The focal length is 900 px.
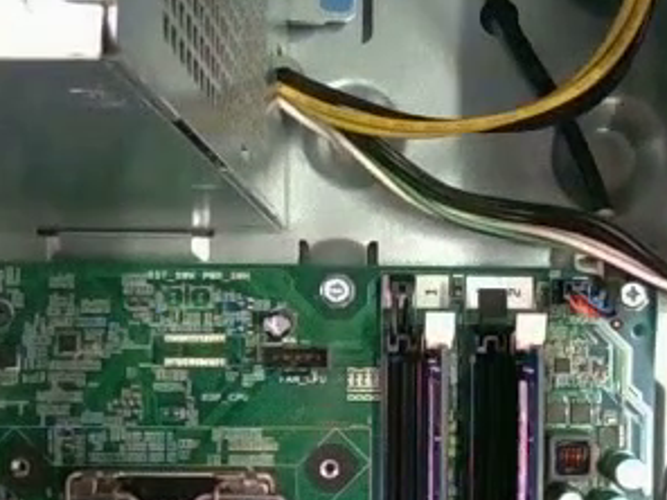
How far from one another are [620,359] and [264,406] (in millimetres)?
88

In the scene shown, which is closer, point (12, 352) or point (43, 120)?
point (43, 120)

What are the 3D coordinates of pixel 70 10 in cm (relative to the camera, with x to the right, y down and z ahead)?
(-2.2, -2.0, 8.0)

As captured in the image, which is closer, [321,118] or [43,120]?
[43,120]

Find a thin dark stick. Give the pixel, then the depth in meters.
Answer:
[490,489], 0.203 meters

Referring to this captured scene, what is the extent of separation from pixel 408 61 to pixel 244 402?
96mm

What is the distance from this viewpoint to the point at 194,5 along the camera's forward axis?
0.117m

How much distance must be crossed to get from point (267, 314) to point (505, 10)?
3.85 inches

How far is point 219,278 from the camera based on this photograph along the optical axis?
22.1cm

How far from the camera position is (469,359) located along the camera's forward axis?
0.212 meters

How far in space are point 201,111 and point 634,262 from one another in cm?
12.4

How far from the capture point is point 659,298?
22.3 cm

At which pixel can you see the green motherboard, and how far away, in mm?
(28, 356), 221 mm

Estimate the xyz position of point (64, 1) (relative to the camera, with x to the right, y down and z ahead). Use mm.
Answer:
(-23, -21, 80)

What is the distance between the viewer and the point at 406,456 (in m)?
0.211

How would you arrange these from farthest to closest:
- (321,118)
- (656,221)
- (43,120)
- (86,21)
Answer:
(656,221), (321,118), (43,120), (86,21)

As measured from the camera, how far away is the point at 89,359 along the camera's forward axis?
220 mm

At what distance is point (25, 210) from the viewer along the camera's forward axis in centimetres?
19.1

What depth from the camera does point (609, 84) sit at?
0.581 feet
